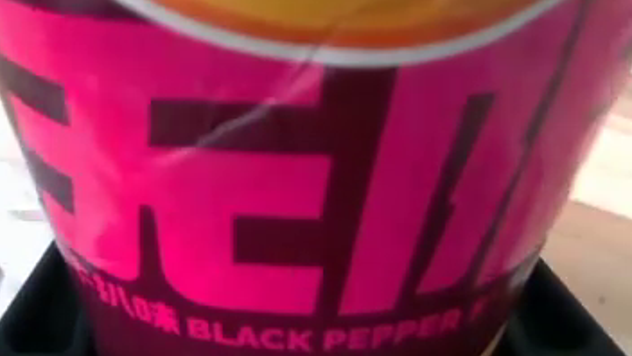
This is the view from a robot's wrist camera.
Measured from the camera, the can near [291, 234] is 0.054m away.
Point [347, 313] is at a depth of 0.061m.
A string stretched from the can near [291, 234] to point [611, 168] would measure 0.486m.
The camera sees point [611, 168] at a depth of 0.485m.
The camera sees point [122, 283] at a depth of 0.062m.
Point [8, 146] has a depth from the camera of 0.359m.
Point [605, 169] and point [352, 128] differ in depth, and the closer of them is point [352, 128].
